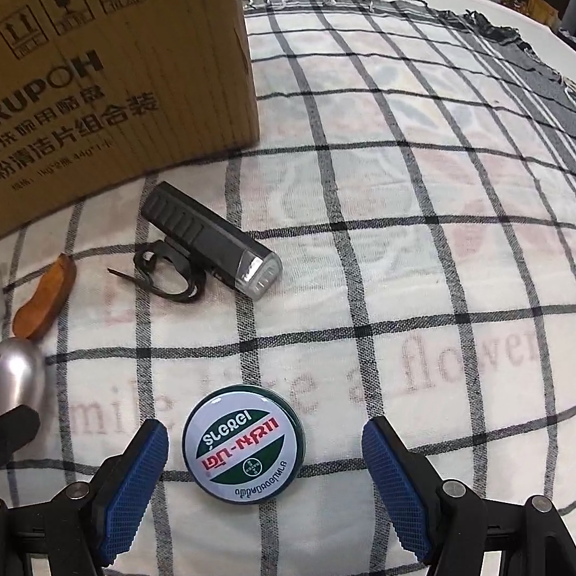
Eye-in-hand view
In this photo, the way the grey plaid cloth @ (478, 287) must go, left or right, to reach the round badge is left.
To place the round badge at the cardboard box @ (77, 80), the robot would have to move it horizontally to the left in the image.
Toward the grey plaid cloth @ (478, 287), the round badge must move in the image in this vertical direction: up.
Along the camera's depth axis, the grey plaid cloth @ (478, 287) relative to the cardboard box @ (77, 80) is farther.
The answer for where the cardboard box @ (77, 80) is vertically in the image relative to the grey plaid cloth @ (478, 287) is up.
